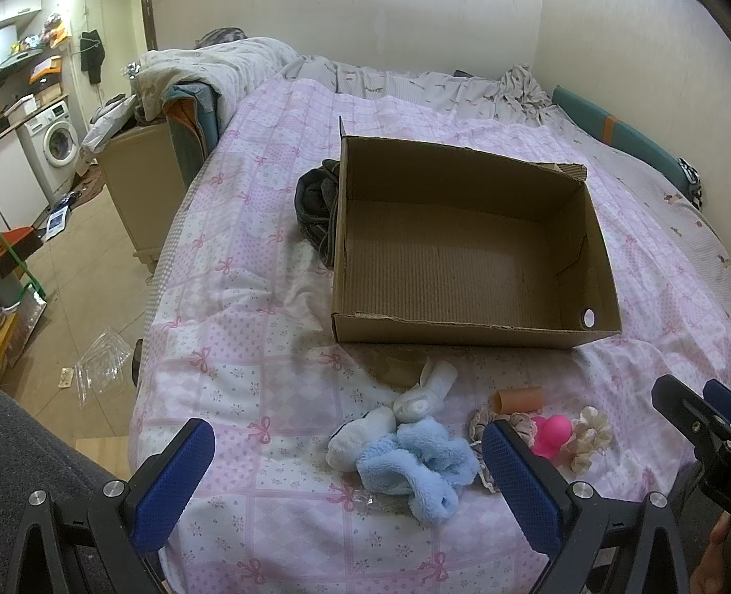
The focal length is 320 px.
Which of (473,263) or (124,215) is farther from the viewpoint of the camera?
(124,215)

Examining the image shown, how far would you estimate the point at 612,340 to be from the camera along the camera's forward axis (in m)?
0.341

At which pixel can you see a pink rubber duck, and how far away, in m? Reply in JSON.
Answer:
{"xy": [551, 433], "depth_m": 0.220}

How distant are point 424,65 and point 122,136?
4.979 ft

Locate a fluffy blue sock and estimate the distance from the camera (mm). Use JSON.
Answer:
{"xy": [414, 465], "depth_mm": 187}

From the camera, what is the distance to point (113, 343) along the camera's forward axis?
830 millimetres

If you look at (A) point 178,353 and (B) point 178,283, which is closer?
(A) point 178,353

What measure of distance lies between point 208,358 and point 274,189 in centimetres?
31.4

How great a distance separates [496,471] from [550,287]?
33.5 centimetres

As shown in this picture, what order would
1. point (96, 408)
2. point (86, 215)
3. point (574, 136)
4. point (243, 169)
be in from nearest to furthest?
1. point (243, 169)
2. point (96, 408)
3. point (574, 136)
4. point (86, 215)

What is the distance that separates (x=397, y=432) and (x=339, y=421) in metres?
0.055

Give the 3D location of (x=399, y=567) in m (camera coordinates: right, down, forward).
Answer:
(0.027, 0.186, 0.161)

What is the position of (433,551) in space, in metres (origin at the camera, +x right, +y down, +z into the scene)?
(0.051, 0.177, 0.169)

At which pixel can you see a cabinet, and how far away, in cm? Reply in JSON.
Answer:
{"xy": [145, 182], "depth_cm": 70.8}

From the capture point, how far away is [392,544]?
17.1 cm

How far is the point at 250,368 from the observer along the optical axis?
0.272m

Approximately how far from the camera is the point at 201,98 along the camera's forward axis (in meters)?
0.430

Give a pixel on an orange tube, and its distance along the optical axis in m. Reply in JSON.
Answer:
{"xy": [517, 400], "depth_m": 0.265}

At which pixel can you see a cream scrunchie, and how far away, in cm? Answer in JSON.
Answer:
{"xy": [590, 436], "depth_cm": 20.7}

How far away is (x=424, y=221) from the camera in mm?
376

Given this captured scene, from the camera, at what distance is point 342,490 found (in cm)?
20.3

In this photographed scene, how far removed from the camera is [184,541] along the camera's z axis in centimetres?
15.2

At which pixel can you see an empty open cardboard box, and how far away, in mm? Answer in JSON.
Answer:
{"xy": [461, 265], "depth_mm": 357}
